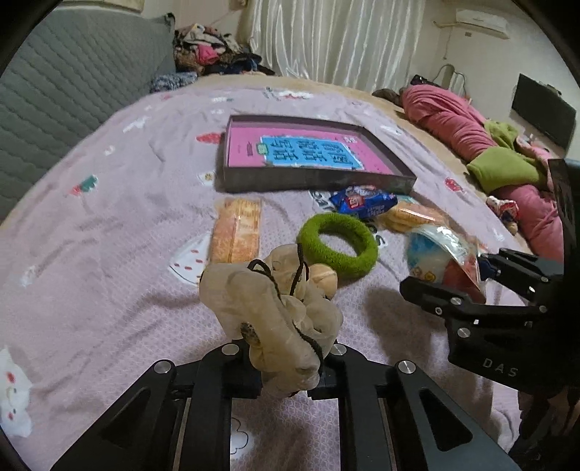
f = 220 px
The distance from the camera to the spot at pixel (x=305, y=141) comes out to 39.7 cm.
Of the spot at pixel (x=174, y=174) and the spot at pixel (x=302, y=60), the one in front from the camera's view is the spot at pixel (x=174, y=174).
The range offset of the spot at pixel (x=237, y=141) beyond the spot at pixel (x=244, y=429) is 26.0 cm.
